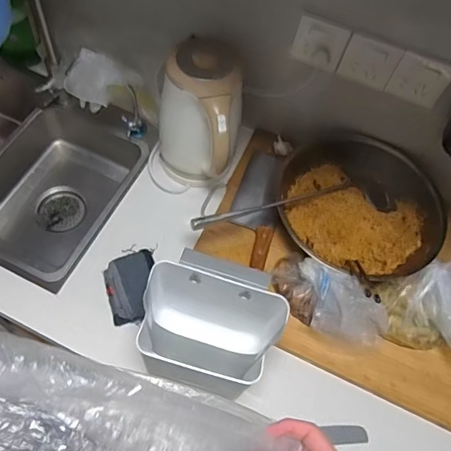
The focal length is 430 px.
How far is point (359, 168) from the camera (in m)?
0.788
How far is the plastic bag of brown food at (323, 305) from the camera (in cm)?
72.5
